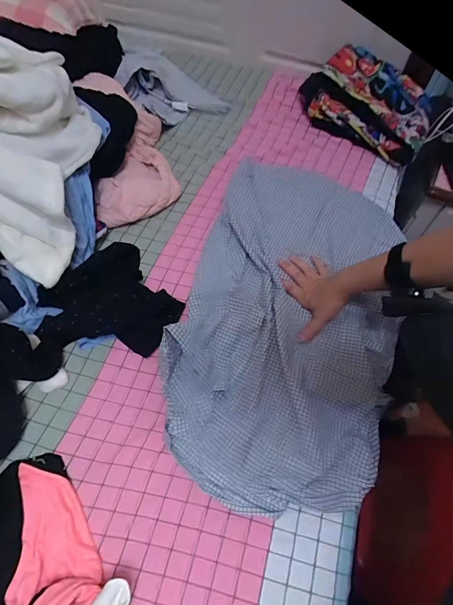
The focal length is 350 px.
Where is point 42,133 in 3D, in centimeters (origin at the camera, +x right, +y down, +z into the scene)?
(-30.8, -28.4, 59.3)

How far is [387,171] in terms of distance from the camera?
33.76 inches

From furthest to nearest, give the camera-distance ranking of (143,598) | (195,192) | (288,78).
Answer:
(288,78) > (195,192) > (143,598)

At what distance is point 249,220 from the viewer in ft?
2.434

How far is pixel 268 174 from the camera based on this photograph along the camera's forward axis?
2.695ft

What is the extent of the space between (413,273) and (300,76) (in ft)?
2.872

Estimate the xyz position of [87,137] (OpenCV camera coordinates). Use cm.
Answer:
(-25.7, -30.5, 65.5)

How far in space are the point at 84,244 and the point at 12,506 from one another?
0.448m

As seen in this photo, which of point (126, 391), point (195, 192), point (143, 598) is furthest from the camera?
point (195, 192)

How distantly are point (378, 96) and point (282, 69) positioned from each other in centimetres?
31.8

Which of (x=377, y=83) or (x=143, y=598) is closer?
(x=143, y=598)

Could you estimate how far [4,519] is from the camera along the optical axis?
52.5 centimetres

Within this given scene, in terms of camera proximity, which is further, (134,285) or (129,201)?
(129,201)

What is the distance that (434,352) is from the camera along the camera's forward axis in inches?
24.76

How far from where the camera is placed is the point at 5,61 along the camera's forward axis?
1.791 feet

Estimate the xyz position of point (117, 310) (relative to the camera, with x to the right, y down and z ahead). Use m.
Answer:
(-0.184, 0.014, 0.595)

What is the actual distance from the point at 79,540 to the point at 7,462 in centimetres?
16.6

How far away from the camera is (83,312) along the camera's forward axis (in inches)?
22.87

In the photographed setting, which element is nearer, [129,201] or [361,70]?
[129,201]

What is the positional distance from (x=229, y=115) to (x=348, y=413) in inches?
30.96

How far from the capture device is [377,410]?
0.593m

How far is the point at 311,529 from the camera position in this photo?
0.503 metres

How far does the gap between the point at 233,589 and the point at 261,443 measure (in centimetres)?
18.5
